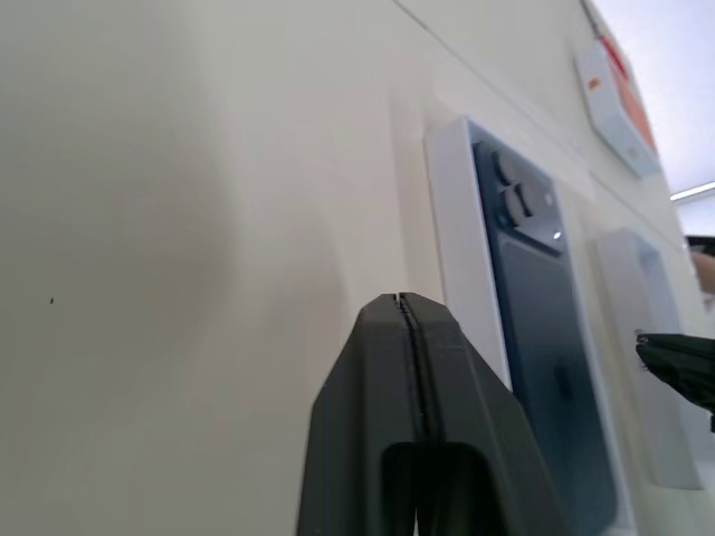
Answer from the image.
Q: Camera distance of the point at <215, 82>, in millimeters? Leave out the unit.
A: 118
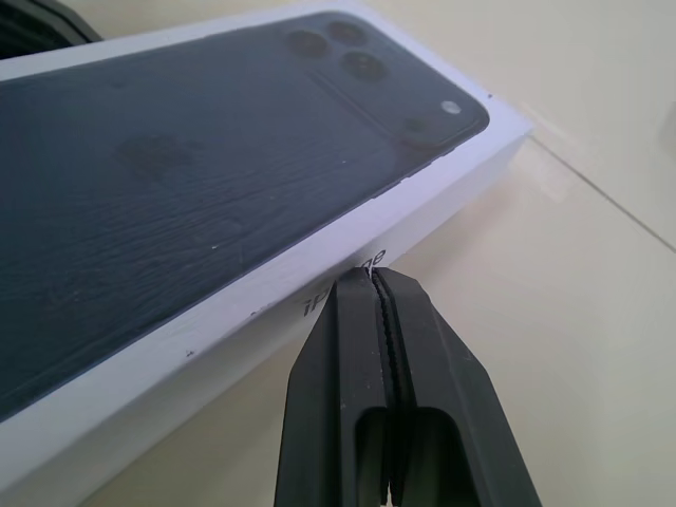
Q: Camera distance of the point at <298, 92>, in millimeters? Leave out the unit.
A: 120
